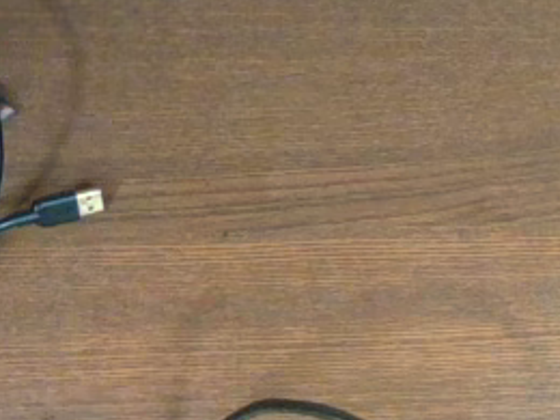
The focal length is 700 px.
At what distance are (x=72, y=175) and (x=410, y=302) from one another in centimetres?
18.9

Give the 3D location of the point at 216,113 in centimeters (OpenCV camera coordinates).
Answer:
(-3.2, -5.3, 39.8)

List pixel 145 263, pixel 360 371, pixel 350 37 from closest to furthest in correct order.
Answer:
pixel 360 371 < pixel 145 263 < pixel 350 37

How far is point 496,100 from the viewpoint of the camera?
1.270ft

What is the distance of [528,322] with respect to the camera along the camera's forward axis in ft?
1.157

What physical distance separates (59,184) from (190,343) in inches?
4.29

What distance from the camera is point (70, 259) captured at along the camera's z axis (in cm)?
38.2

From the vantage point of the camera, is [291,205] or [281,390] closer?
[281,390]

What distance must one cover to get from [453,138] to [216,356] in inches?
6.75

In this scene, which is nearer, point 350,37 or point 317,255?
point 317,255

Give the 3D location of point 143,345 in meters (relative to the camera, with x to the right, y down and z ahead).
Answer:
(-0.066, 0.068, 0.367)

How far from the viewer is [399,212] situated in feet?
1.228

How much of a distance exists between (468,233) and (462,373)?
0.075 m

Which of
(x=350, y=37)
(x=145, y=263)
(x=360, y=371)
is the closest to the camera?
(x=360, y=371)

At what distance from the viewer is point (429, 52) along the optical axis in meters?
0.398

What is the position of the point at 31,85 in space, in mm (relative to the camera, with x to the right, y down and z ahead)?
(-130, -67, 410)

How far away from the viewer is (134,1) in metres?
0.420

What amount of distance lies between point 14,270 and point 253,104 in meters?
0.147

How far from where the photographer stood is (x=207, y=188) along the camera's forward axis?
0.386 m

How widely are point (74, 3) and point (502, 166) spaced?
0.839 feet

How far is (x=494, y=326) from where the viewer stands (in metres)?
0.354

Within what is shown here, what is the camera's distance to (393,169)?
0.381 m
